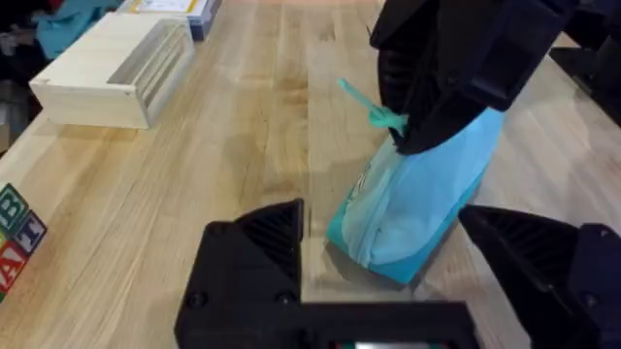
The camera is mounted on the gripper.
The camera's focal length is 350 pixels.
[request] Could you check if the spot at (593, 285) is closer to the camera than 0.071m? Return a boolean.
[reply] False
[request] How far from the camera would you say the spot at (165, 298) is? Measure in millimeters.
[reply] 268mm.
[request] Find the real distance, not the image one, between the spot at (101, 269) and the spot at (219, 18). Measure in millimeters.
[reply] 485mm.
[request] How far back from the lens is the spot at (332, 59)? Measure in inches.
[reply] 21in.
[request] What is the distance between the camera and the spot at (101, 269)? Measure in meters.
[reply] 0.28m.
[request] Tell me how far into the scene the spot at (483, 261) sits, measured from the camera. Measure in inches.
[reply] 12in.
